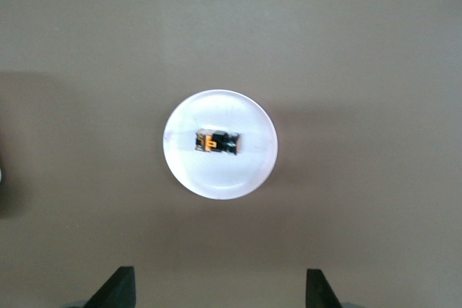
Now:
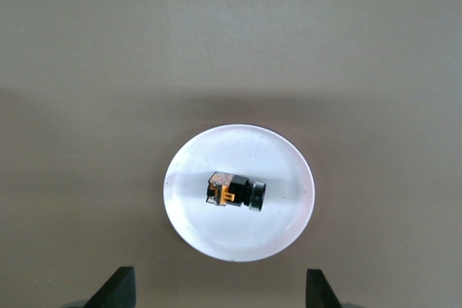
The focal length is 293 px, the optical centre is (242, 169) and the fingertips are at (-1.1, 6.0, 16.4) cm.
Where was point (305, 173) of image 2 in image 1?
[269, 127]
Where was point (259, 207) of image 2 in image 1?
[235, 151]
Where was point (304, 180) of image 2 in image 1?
[269, 133]
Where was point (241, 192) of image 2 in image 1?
[220, 140]
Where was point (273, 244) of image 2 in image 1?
[248, 184]
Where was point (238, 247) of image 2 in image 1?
[222, 188]
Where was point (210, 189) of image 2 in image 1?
[198, 140]
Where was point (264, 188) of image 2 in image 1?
[238, 137]
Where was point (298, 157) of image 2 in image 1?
[263, 114]
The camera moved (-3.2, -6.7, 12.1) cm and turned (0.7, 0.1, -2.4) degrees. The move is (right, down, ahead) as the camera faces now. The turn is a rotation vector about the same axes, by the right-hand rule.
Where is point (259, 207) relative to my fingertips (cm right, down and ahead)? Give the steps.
In image 1: (235, 151)
Lens distortion: small
Corrected for the turn = (235, 151) rotated by (-0.7, -0.1, 2.4) degrees = (235, 154)
Parallax in y = 154 - 207 = -53 px
Pixels from centre = 154 - 169 = -15 px
Depth = (focal length * move down - pixels from centre * move ahead) / parallax = (293 * (-6.7) - (-15) * 12.1) / (-53) = (-1963.1 - (-181.5)) / (-53) = -1781.6 / (-53) = 33.6 cm
Right of the camera = (x - centre x) * depth / focal length = (259 - 242) * 33.6 / 293 = 1.9 cm
Down from the camera = (y - centre y) * depth / focal length = (207 - 169) * 33.6 / 293 = 4.4 cm
Offset = (right, down, depth) - fingertips = (1.9, 4.4, 33.6) - (-1.1, 6.0, 16.4) = (3.0, -1.6, 17.2) cm
Would the fingertips close on that exact spot? no
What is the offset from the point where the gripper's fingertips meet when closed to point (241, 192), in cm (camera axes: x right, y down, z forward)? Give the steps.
In image 1: (220, 140)
Lens distortion: small
Corrected for the turn = (220, 140) rotated by (-0.7, -0.1, 2.4) degrees = (221, 143)
Parallax in y = 143 - 192 = -49 px
Pixels from centre = 143 - 169 = -26 px
Depth = (focal length * move down - pixels from centre * move ahead) / parallax = (293 * (-6.7) - (-26) * 12.1) / (-49) = (-1963.1 - (-314.6)) / (-49) = -1648.5 / (-49) = 33.6 cm
Right of the camera = (x - centre x) * depth / focal length = (241 - 242) * 33.6 / 293 = -0.1 cm
Down from the camera = (y - centre y) * depth / focal length = (192 - 169) * 33.6 / 293 = 2.6 cm
Offset = (right, down, depth) - fingertips = (-0.1, 2.6, 33.6) - (-1.1, 6.0, 16.4) = (1.0, -3.4, 17.2) cm
Would the fingertips close on that exact spot? no
